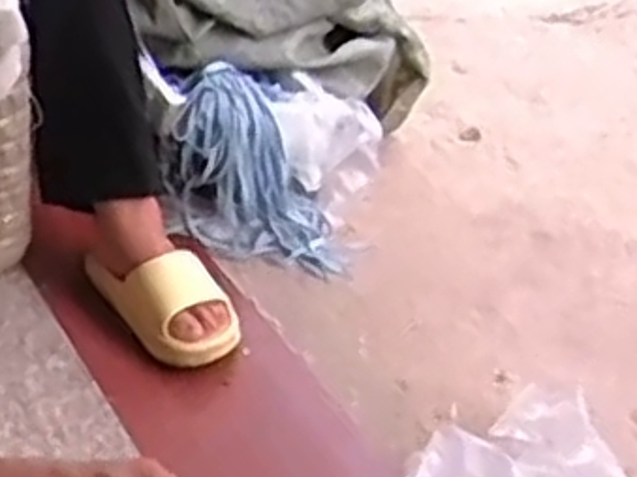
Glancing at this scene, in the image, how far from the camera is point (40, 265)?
4.326ft

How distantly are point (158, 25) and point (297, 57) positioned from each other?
20.1cm

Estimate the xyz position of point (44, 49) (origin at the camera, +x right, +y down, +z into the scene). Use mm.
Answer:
(-294, -202, 1221)

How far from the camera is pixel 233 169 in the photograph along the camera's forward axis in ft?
4.57

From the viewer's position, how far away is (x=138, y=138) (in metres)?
1.27

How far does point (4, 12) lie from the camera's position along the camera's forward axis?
1.08 metres

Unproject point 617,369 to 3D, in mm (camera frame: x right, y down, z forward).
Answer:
(349, 152, 1400)

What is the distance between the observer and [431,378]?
131.0 centimetres

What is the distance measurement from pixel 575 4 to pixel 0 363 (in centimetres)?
170.5

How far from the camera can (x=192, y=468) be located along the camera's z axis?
3.695 ft

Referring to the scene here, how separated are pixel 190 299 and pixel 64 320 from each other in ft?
0.48

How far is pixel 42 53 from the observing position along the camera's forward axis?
1.22 metres

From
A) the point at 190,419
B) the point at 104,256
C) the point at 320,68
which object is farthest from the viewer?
the point at 320,68

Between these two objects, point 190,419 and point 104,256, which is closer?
point 190,419

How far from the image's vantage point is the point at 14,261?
1.33 m

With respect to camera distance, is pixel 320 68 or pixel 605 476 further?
pixel 320 68

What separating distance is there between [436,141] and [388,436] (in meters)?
0.76

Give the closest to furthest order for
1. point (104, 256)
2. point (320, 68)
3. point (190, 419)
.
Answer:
point (190, 419)
point (104, 256)
point (320, 68)

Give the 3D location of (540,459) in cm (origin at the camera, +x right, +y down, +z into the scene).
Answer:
(21.8, 21.8, 118.1)

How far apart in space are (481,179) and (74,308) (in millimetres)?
733

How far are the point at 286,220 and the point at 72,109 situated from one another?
32.6 centimetres

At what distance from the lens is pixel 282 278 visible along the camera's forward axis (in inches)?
54.58

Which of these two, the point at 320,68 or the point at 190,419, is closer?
the point at 190,419
